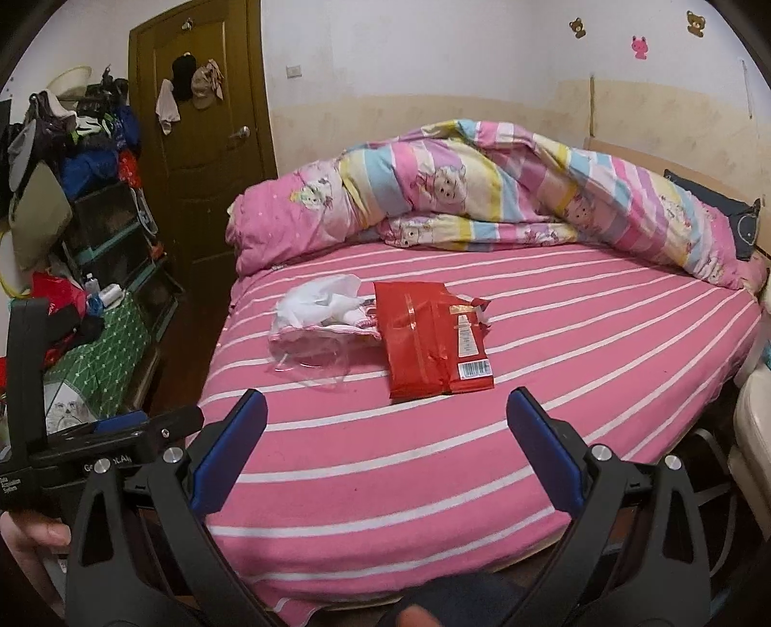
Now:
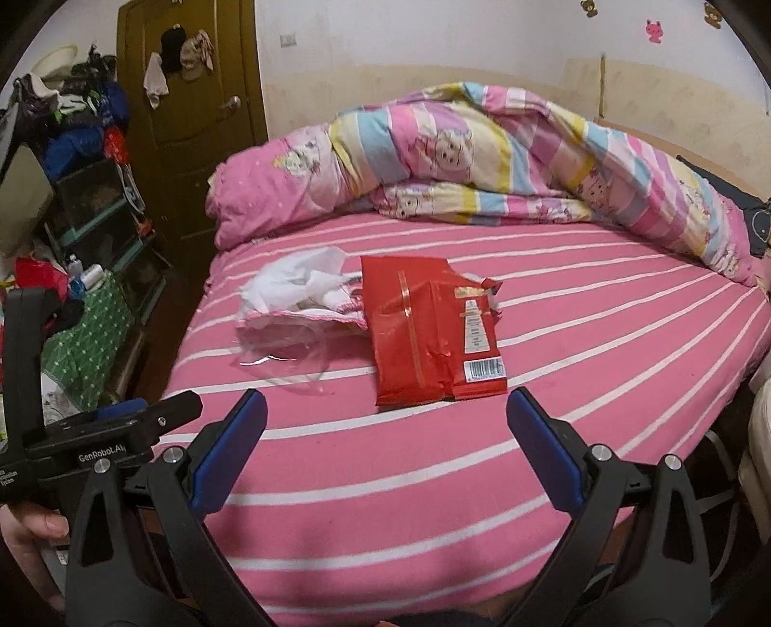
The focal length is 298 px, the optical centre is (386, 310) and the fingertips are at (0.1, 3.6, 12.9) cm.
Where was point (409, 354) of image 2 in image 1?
[415, 358]
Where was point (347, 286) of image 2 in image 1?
[363, 306]
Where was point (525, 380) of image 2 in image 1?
[510, 377]
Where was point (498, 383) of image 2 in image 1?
[487, 380]
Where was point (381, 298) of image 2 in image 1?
[392, 316]
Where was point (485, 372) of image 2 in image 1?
[475, 371]
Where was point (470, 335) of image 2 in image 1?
[462, 342]
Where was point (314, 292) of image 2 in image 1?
[337, 312]
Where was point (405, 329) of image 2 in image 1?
[411, 339]
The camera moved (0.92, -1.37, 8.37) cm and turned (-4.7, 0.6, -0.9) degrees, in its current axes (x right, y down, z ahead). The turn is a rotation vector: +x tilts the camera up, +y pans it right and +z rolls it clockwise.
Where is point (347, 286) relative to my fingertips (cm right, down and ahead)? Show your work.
Same point in image 1: (363, 306)
Lens distortion: small
Without the rotation = (363, 306) rotated by (4.7, -0.6, 0.9) degrees = (360, 281)
Parallax in x = 360 - 347 = 13 px
Pixels from centre = 360 - 386 = -26 px
Depth = (focal length × move right - pixels from centre × move ahead) / parallax = (298 × 0.92 - (-26) × 8.37) / 13 = (274.16 - (-217.62)) / 13 = 491.78 / 13 = 37.8 cm
Right of the camera = (x - centre x) × depth / focal length = (347 - 386) × 37.8 / 298 = -4.9 cm
Down from the camera = (y - centre y) × depth / focal length = (286 - 310) × 37.8 / 298 = -3.0 cm
Offset = (right, down, depth) - fingertips = (-4.9, -3.0, 37.8) - (0.1, 3.6, 12.9) = (-5.0, -6.6, 24.9) cm
Between the fingers? no
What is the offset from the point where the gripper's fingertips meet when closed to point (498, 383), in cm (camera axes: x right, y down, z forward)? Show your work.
Same point in image 1: (487, 380)
Lens distortion: small
Without the rotation = (487, 380) rotated by (4.7, -0.6, 0.9) degrees = (481, 356)
Parallax in y = 356 - 383 = -27 px
Pixels from centre = 356 - 310 = 46 px
Depth = (focal length × move down - pixels from centre × move ahead) / parallax = (298 × (-1.37) - 46 × 8.37) / (-27) = (-408.26 - 385.02) / (-27) = -793.28 / (-27) = 29.4 cm
Right of the camera ≈ 11.9 cm
Down from the camera ≈ 7.7 cm
Offset = (right, down, depth) - fingertips = (11.9, 7.7, 29.4) - (0.1, 3.6, 12.9) = (11.8, 4.1, 16.5) cm
Between the fingers? no
